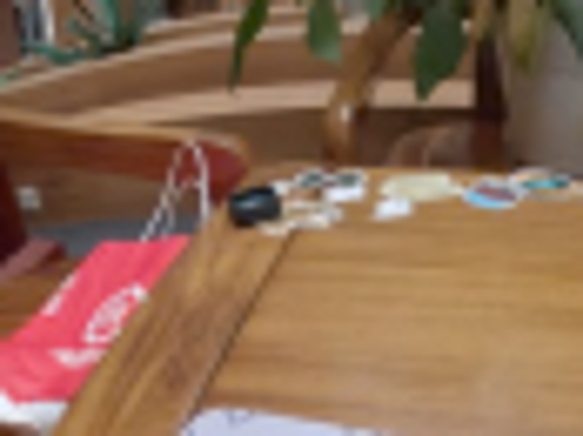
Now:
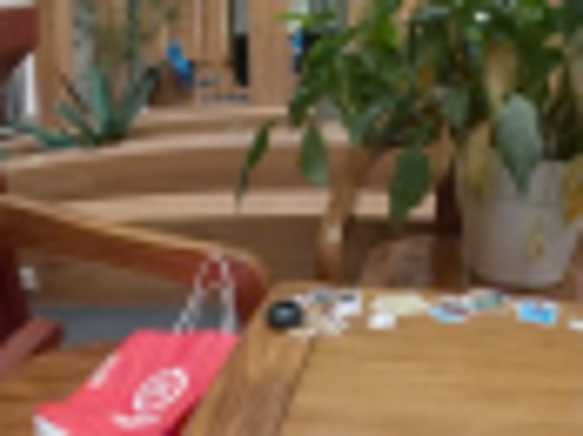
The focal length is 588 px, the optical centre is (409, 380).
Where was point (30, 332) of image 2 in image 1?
[25, 255]
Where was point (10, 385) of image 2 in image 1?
out of view
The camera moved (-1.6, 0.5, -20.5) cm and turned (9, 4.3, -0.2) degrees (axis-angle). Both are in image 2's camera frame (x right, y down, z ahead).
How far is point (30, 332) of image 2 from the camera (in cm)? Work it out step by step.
Same point in image 1: (25, 255)
Lens distortion: too large to triangulate
Estimated depth: about 153.1 cm
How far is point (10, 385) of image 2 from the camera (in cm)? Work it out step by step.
Same point in image 1: out of view, so can't triangulate
Estimated depth: about 83.8 cm
